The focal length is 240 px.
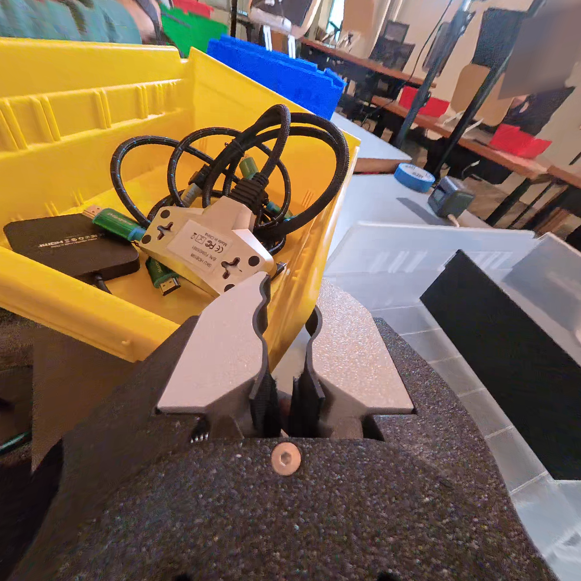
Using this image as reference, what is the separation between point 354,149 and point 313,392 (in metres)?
0.265

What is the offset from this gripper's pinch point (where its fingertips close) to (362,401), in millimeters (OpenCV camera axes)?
(21, 38, -80)

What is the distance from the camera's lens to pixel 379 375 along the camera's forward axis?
72mm

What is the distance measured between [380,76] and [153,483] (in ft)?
8.632

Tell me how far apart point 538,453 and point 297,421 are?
21.3cm

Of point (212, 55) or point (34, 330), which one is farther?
point (212, 55)

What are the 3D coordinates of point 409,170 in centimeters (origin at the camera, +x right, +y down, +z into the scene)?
(29.0, -29.3, 59.5)

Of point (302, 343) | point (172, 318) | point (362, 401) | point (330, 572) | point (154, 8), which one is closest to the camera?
point (330, 572)

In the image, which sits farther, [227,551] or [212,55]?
[212,55]

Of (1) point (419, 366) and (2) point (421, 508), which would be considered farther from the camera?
(1) point (419, 366)

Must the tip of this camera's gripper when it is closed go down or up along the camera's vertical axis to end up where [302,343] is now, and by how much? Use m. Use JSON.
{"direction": "down", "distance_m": 0.057}

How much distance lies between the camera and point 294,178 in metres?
0.304

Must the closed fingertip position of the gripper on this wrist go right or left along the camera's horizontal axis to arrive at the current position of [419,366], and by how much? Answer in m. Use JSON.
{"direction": "right", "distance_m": 0.042}

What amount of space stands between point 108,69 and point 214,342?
0.799ft

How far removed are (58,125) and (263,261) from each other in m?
0.181

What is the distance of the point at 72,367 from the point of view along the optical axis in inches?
6.59

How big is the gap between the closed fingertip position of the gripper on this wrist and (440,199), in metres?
0.512

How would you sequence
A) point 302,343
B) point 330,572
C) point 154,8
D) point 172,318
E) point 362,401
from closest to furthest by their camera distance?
point 330,572 → point 362,401 → point 172,318 → point 302,343 → point 154,8

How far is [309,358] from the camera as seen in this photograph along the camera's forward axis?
7.7 cm

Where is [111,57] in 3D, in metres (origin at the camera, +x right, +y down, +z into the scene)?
(-0.136, -0.178, 0.186)

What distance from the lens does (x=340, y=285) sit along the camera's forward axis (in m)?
0.234

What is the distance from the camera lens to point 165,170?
0.910 feet

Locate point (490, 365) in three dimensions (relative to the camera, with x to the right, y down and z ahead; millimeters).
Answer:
(191, 71, 232)

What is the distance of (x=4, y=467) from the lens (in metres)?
0.147

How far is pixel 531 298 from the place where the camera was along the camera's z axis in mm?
370

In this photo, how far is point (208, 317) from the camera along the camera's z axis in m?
0.093

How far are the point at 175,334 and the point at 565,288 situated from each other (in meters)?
0.448
